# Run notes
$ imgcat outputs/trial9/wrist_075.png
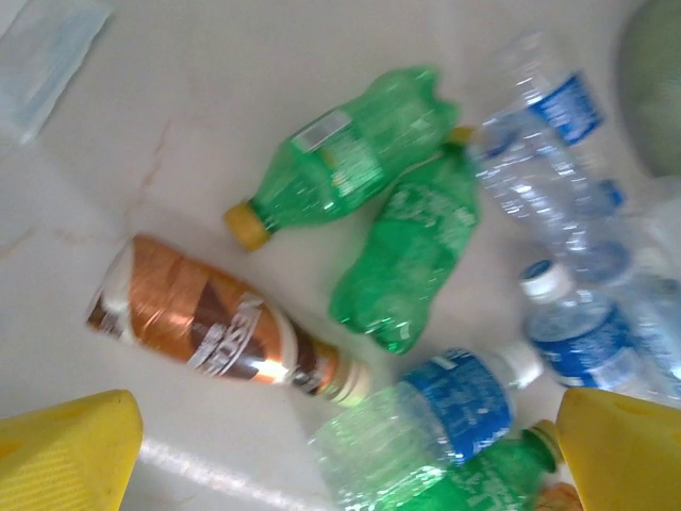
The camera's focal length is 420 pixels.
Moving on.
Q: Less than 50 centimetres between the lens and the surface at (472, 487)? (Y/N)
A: Y
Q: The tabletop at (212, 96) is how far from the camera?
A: around 27.9 centimetres
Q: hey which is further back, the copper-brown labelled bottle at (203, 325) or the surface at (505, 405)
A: the surface at (505, 405)
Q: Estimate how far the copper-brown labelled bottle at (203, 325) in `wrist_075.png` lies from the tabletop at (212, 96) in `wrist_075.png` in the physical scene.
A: around 15.9 centimetres
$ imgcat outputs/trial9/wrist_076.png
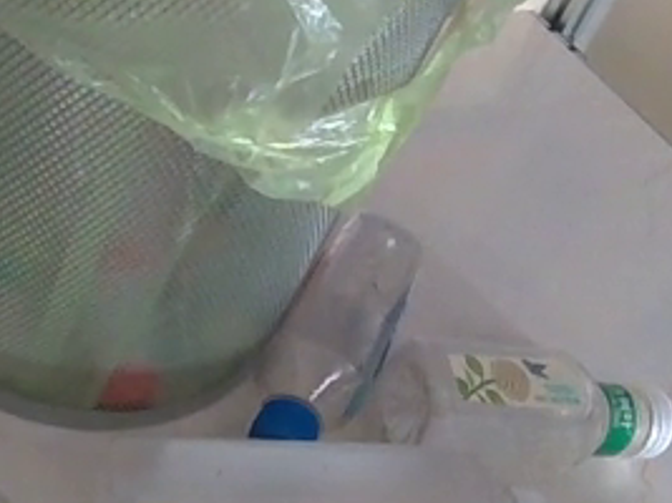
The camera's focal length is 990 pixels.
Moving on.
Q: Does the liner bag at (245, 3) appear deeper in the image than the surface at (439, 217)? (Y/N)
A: N
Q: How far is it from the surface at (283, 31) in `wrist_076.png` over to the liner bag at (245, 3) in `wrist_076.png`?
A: around 1.3 centimetres
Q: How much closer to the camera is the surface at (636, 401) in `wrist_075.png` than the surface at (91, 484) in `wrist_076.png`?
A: 35.2 centimetres
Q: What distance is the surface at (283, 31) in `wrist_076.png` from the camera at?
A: around 28.0 centimetres
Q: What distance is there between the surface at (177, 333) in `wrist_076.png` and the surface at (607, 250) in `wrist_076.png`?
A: around 38.1 centimetres
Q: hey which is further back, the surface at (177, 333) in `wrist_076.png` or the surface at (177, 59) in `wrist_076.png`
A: the surface at (177, 333) in `wrist_076.png`
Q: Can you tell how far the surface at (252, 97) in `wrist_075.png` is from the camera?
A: around 28.6 centimetres
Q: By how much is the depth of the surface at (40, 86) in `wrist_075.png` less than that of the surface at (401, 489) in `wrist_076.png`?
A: 17.6 centimetres
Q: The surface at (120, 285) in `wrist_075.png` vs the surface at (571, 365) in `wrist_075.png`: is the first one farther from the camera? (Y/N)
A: N
